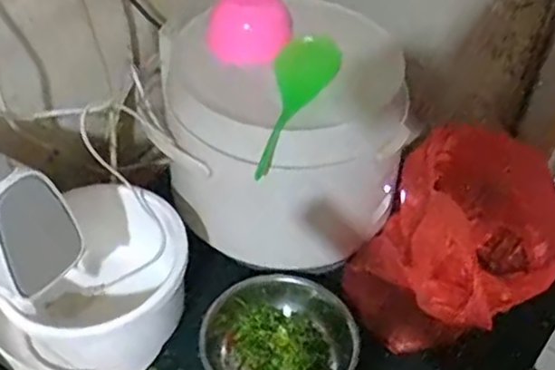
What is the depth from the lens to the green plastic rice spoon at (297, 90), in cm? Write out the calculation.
Opposite edges: (341, 52), (254, 177)
True span across the view ≈ 16.3 cm
Apparent span = √((341 − 254)² + (177 − 52)²) = 152 px
Focal length ≈ 650 px
Distance = focal length × true span / apparent span = 650 × 16.3 / 152 = 69.7 cm
